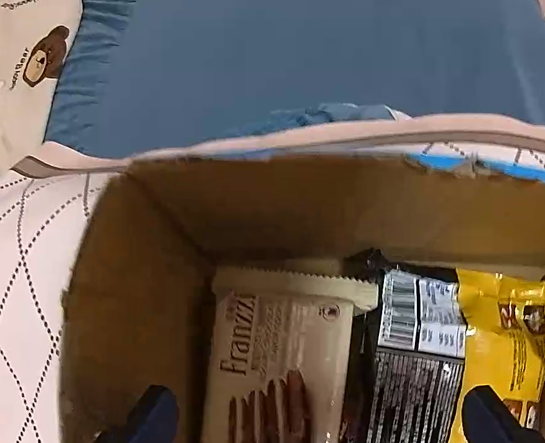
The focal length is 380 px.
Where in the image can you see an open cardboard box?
[142,307]

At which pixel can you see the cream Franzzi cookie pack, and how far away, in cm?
(279, 387), 15.1 cm

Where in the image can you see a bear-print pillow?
(12,46)

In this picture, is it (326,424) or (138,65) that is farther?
(138,65)

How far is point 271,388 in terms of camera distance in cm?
15.2

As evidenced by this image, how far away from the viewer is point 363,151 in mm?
104

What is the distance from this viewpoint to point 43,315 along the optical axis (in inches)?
8.06

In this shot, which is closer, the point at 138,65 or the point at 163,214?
the point at 163,214

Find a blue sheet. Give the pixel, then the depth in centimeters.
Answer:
(316, 34), 71.1 centimeters

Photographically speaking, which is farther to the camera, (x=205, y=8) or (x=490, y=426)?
(x=205, y=8)

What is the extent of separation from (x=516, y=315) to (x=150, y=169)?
18.2 cm

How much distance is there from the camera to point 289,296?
6.46 inches

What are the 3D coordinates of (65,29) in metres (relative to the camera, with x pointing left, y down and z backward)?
(0.538, -0.510, -0.787)

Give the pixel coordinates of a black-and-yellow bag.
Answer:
[440, 406]

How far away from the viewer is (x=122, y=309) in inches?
4.68

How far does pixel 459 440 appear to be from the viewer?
13.4 centimetres

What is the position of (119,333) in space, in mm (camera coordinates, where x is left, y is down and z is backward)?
(52, 35, -116)

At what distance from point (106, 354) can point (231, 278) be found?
0.262 feet

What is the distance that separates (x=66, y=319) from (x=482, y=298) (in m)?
0.181

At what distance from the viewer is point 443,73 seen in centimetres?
64.7

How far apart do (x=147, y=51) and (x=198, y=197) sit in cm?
78.1

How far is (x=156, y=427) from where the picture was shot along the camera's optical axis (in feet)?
0.292
